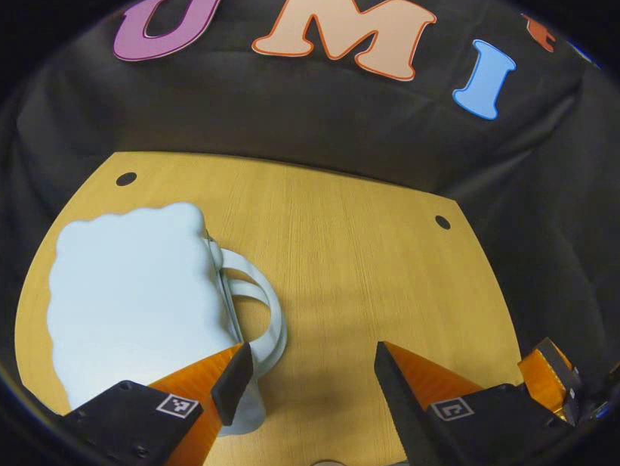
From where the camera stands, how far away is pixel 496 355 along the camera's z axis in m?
0.319

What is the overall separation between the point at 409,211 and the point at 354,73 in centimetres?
40.3

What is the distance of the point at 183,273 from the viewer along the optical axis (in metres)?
0.187

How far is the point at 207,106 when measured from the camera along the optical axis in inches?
17.07

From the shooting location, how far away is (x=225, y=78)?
0.380m

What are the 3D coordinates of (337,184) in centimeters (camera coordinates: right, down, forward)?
(6.8, -13.5, 58.3)

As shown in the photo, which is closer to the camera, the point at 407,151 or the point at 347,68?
the point at 347,68

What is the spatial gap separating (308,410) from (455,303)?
35.1cm

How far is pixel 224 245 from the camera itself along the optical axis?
391 millimetres

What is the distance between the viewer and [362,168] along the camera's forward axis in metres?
0.600

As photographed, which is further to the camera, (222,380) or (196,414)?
(222,380)

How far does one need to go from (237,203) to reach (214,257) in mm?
250

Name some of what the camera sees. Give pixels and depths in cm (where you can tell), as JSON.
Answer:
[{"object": "looped handle", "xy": [259, 313], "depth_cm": 31.7}, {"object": "pale blue suitcase", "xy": [134, 299]}, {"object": "wooden table", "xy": [356, 261], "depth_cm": 42.4}]

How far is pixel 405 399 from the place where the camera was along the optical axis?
6.9cm

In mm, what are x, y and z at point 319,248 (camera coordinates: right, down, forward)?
(17, 31, 429)

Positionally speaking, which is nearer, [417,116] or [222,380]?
[222,380]

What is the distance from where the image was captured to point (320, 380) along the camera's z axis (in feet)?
0.872

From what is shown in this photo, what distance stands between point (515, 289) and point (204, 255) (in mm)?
849
